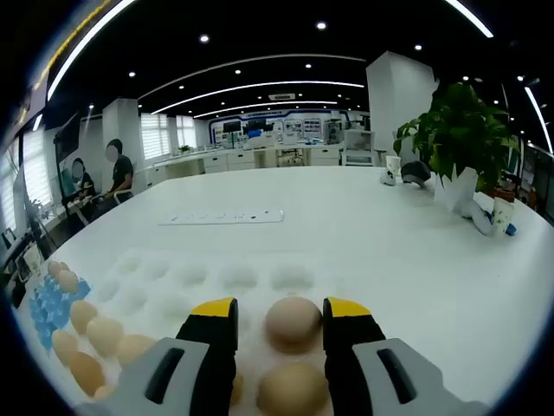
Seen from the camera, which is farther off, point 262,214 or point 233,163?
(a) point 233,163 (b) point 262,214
(a) point 233,163
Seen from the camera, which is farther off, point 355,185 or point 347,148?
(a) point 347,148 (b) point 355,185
(a) point 347,148
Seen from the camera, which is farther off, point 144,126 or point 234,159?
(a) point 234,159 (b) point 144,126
(b) point 144,126
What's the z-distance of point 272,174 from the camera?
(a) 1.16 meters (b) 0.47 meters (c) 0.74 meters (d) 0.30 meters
(c) 0.74 meters
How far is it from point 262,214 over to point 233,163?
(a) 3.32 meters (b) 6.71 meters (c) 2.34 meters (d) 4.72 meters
(c) 2.34 meters
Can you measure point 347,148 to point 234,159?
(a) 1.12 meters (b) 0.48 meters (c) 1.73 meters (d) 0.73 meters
(c) 1.73 meters
